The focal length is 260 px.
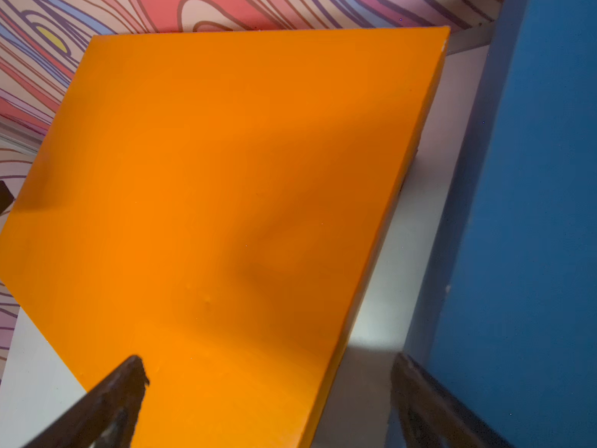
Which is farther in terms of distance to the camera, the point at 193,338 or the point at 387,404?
the point at 387,404

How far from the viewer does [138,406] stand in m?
0.09

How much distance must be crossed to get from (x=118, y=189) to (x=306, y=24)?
235mm

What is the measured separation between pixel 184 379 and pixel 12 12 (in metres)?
0.40

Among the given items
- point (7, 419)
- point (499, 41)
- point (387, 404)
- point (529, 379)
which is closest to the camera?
point (529, 379)

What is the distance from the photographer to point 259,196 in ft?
0.46

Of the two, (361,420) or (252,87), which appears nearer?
(252,87)

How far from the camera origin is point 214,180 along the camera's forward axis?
153mm

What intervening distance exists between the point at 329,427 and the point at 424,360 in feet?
0.50

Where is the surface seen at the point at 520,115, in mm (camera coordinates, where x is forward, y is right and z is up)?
(116, 90, 42)

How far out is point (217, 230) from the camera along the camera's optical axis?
0.14 m

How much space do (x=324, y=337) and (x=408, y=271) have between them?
138mm

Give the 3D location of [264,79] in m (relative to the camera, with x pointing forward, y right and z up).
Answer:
(0.157, -0.022, 0.084)

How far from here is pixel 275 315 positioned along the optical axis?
12.4 cm

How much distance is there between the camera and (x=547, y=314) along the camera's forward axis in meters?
0.10

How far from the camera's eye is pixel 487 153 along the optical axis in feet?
0.38

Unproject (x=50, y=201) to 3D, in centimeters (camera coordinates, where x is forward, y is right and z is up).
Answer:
(21.3, -22.9, 1.9)

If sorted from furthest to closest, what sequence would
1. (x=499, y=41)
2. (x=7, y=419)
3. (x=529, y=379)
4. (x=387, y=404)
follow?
(x=7, y=419), (x=387, y=404), (x=499, y=41), (x=529, y=379)

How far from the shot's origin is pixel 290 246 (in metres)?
0.13

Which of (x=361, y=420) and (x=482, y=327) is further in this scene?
(x=361, y=420)

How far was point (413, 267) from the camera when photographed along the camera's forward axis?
227 millimetres

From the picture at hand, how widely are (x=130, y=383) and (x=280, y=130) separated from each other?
127 millimetres

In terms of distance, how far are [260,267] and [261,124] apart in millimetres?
78
